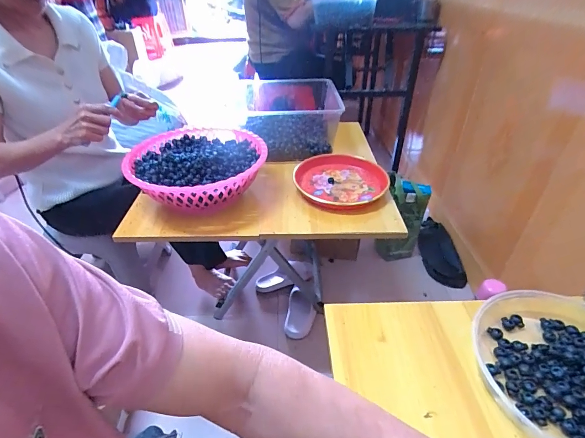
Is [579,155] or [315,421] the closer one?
[315,421]

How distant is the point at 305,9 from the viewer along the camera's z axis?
1.37 metres

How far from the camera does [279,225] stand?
696 mm

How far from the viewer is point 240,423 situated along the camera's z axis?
30.5 centimetres

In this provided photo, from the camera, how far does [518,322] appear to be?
49.2 cm

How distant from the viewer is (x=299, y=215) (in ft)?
2.40

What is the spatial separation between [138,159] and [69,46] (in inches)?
14.32

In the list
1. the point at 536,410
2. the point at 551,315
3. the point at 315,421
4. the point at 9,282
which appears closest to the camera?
the point at 9,282

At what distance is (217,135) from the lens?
849 mm

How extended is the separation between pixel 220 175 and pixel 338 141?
2.240 ft

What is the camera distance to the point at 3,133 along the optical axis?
2.527 feet

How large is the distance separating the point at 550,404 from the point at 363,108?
1718 millimetres

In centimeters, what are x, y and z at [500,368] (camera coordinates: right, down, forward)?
(26.8, 19.2, 43.4)

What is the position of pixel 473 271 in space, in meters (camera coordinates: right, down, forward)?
(0.657, 0.191, 1.225)

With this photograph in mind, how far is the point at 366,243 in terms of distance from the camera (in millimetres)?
1306

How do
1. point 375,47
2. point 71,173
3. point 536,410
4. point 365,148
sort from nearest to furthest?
point 536,410
point 71,173
point 365,148
point 375,47

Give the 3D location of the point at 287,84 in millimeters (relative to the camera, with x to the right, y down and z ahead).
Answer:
(-16, -431, 1072)

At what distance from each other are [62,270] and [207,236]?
46.5 cm

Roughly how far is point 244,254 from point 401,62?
4.041 ft

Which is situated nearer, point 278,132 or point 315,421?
point 315,421

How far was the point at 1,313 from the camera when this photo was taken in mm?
178

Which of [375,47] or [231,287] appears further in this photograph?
[375,47]

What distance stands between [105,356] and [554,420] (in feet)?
1.55
